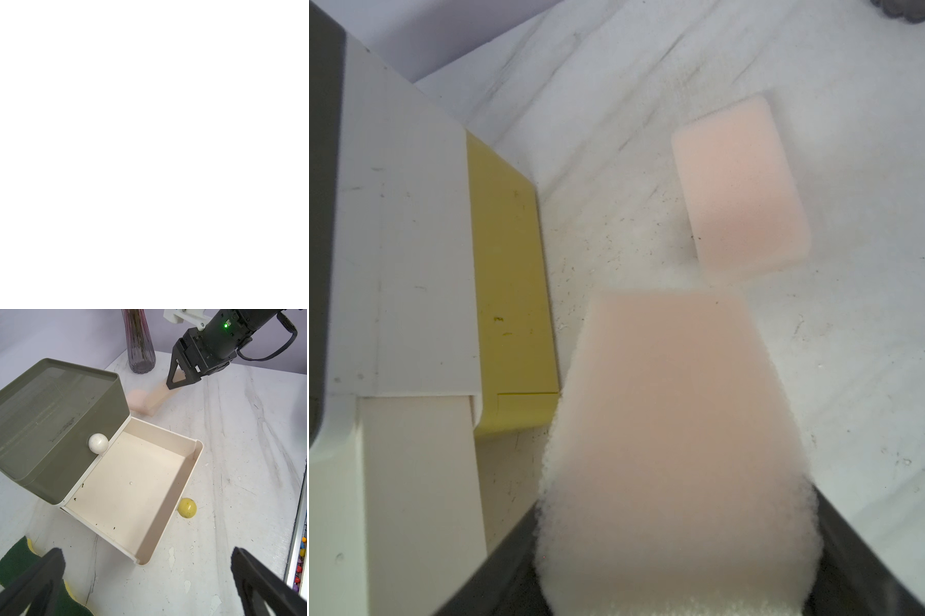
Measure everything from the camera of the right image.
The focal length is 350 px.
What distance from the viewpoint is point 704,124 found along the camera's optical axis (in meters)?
0.24

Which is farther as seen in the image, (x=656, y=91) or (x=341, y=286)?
(x=656, y=91)

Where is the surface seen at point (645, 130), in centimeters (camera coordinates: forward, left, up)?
(28.9, -2.6, 14.0)

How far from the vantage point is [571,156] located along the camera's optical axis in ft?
1.04

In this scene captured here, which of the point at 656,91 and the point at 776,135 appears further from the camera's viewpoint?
the point at 656,91

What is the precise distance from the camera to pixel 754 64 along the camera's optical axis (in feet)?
0.84

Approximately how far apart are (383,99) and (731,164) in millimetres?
201

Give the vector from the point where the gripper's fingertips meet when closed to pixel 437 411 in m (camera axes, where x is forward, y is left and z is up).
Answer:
(0.090, 0.101, 0.003)

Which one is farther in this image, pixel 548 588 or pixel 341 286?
pixel 341 286

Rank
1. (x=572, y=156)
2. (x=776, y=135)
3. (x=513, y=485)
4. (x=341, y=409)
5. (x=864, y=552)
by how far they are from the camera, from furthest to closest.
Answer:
(x=572, y=156) → (x=513, y=485) → (x=776, y=135) → (x=341, y=409) → (x=864, y=552)

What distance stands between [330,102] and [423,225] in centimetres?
5.9

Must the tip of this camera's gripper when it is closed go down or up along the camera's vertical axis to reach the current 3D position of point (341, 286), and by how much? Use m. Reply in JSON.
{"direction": "up", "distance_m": 0.057}

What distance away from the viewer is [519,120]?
0.35 m

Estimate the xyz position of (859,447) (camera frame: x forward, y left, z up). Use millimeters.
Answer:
(180, -140, -75)

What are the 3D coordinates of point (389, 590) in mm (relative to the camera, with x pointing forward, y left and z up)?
(146, 81, -97)

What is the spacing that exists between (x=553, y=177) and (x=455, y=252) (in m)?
0.13

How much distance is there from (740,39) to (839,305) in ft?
0.71

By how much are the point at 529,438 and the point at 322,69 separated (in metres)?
0.23

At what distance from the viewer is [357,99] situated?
19.2cm

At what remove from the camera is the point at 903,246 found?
187 mm

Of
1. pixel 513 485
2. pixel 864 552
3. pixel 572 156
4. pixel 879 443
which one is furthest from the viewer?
pixel 572 156

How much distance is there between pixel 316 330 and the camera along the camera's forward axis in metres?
0.15

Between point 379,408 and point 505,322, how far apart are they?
0.09 metres

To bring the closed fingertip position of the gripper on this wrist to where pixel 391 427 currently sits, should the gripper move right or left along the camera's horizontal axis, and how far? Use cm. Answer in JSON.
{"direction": "left", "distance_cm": 11.0}

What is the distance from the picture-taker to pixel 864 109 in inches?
8.36

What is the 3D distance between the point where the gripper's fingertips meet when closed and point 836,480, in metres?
0.15

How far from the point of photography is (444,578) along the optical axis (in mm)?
163
